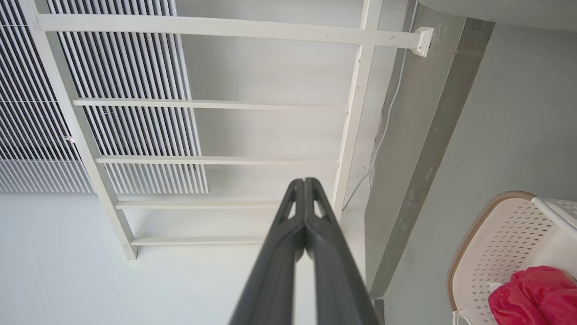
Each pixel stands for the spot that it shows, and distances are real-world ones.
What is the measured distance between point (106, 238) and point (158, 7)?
0.977 m

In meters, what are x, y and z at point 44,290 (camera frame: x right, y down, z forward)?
(-1.027, 0.541, 1.025)

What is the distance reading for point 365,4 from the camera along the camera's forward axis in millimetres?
642

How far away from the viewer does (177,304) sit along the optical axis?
1032 millimetres

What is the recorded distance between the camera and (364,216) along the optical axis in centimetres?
113.2

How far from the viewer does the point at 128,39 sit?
69.3 cm

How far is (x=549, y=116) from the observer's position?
16.42 inches

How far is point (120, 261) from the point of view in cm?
107.9

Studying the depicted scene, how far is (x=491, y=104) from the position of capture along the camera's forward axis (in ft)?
1.782

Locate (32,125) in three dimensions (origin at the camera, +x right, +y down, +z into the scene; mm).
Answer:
(-1001, -147, 971)

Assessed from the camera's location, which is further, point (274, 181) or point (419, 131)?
point (274, 181)

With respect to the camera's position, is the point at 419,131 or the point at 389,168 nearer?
the point at 419,131

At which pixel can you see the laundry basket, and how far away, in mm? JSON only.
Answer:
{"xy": [496, 239], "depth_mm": 416}

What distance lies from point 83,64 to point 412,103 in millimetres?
978

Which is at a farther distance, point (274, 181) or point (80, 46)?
point (274, 181)

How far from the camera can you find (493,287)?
0.451m

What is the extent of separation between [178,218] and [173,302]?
34.1 centimetres

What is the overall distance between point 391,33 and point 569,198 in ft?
1.741
